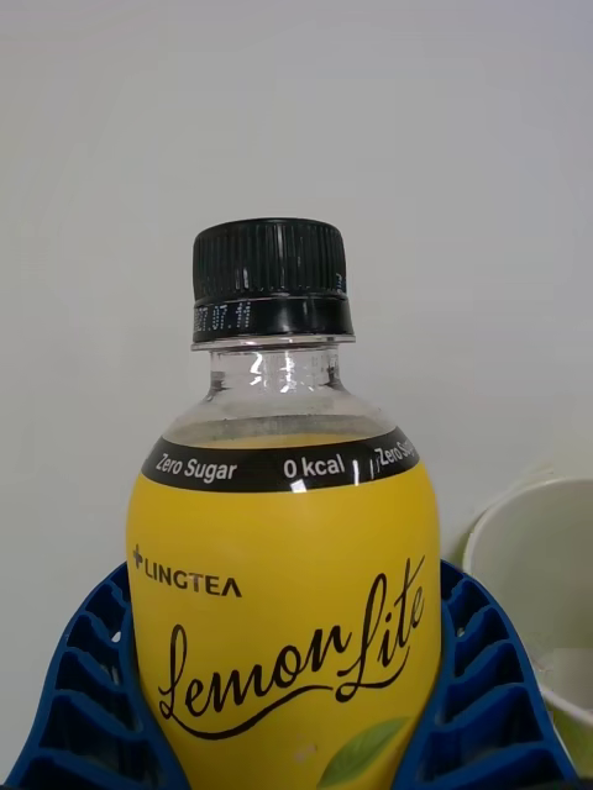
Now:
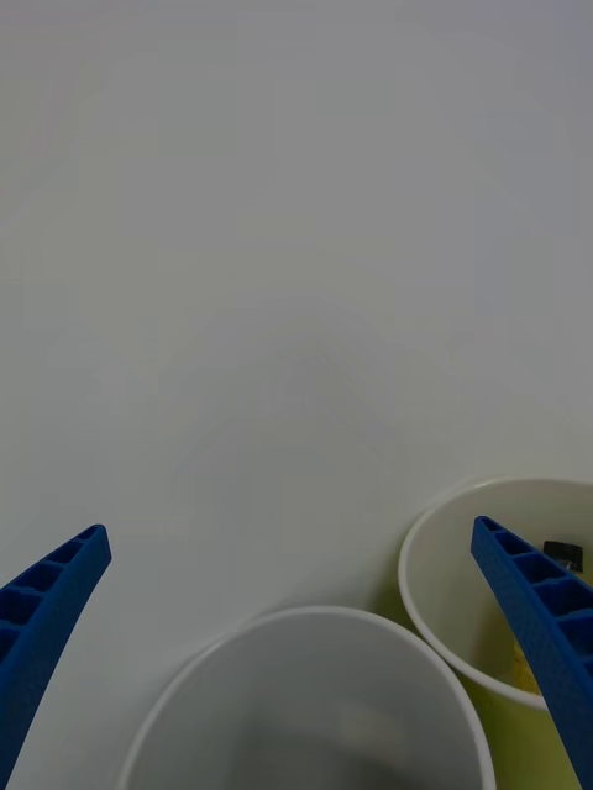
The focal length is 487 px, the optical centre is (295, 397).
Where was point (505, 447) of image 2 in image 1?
[563, 447]
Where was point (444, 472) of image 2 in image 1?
[502, 476]
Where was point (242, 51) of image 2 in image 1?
[310, 34]
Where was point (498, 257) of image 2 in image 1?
[571, 250]
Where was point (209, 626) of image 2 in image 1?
hidden
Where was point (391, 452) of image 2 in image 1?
[453, 463]
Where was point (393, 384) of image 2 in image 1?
[459, 395]
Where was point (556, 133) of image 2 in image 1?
out of view
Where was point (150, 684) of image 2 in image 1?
hidden
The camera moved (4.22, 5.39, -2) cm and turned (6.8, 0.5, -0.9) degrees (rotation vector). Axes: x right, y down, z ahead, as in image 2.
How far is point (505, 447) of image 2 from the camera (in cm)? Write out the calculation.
In image 1: (563, 447)
Lens distortion: small
Without the rotation = (563, 447) rotated by (-6.8, -0.5, 0.9) degrees = (561, 510)
Shift in y = 510 - 447 = 63 px
Pixels from centre = 510 - 397 = 113 px
Depth = (focal length * move down - pixels from centre * move ahead) / shift = (487 * 5.39 - 113 * (-2)) / 63 = (2624.93 - (-226)) / 63 = 2850.93 / 63 = 45.3 cm
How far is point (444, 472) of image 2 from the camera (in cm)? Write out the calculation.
In image 1: (502, 476)
Lens distortion: small
Without the rotation = (502, 476) rotated by (-6.8, -0.5, 0.9) degrees = (501, 540)
Shift in y = 540 - 472 = 68 px
Pixels from centre = 540 - 397 = 143 px
Depth = (focal length * move down - pixels from centre * move ahead) / shift = (487 * 5.39 - 143 * (-2)) / 68 = (2624.93 - (-286)) / 68 = 2910.93 / 68 = 42.8 cm
